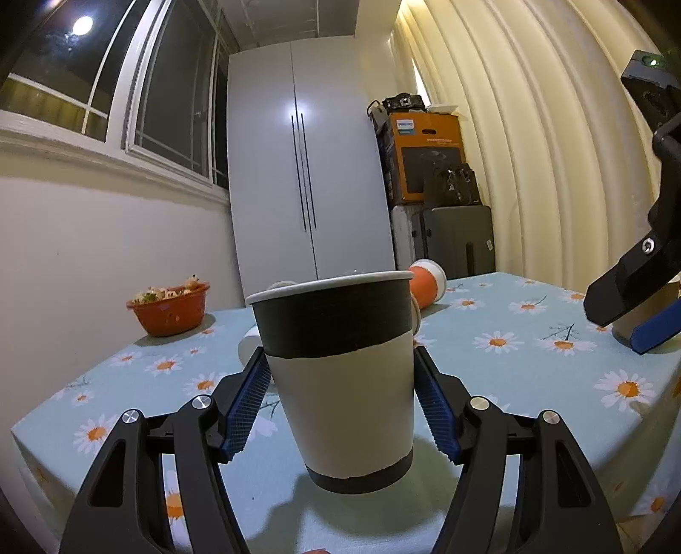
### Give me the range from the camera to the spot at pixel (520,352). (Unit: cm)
About 20.7 cm.

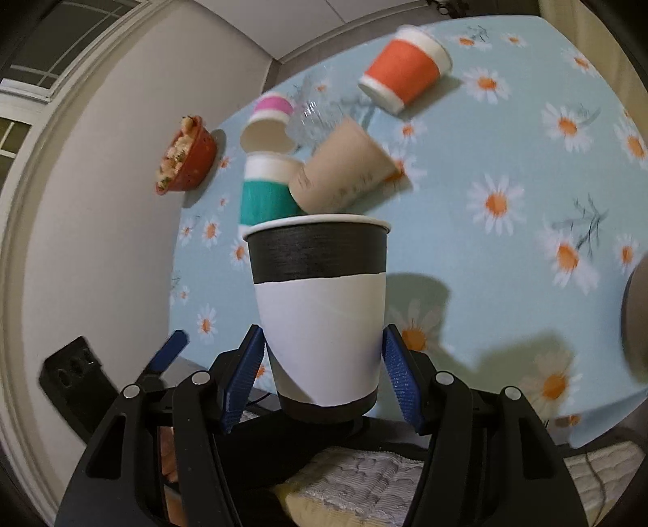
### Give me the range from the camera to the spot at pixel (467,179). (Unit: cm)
About 17.8 cm.

